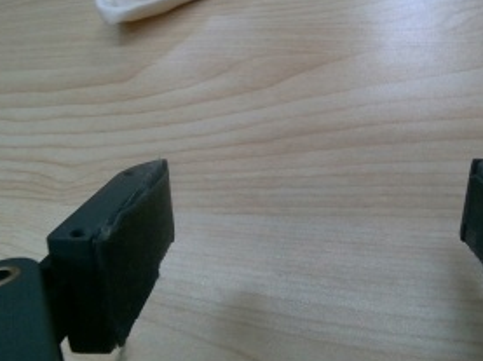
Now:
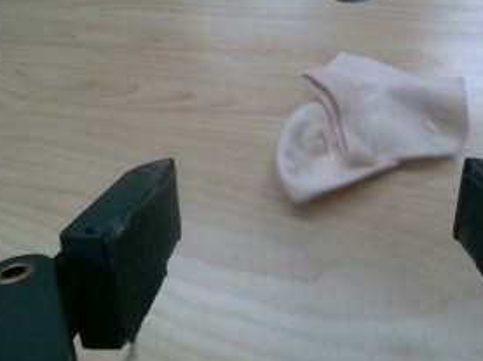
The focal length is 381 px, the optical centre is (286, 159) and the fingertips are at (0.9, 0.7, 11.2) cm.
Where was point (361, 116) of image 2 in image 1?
out of view
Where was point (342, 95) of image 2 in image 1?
out of view
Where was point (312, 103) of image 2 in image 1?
out of view
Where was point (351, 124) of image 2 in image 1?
out of view
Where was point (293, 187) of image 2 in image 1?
[110, 12]
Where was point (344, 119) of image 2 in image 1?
out of view
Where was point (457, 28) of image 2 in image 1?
out of view
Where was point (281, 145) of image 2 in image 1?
out of view
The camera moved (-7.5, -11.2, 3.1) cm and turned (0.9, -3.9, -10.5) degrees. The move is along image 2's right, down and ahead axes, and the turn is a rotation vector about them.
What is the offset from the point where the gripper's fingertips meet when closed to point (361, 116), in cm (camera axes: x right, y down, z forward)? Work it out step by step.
Same point in image 1: out of view, so can't triangulate
Estimated depth ≈ 22.1 cm
Right of the camera = (x - centre x) * depth / focal length = (361 - 286) * 22.1 / 381 = 4.4 cm
Down from the camera = (y - centre y) * depth / focal length = (116 - 159) * 22.1 / 381 = -2.5 cm
From the fingertips = (right, down, depth) - fingertips = (4.4, -2.5, 22.1) - (0.9, 0.7, 11.2) = (3.5, -3.2, 10.9) cm
Between the fingers? no
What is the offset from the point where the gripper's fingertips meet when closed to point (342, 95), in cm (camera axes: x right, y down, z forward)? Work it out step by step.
Same point in image 1: out of view, so can't triangulate
Estimated depth ≈ 22.5 cm
Right of the camera = (x - centre x) * depth / focal length = (342 - 286) * 22.5 / 381 = 3.3 cm
Down from the camera = (y - centre y) * depth / focal length = (95 - 159) * 22.5 / 381 = -3.8 cm
From the fingertips = (right, down, depth) - fingertips = (3.3, -3.8, 22.5) - (0.9, 0.7, 11.2) = (2.4, -4.5, 11.3) cm
Between the fingers? no
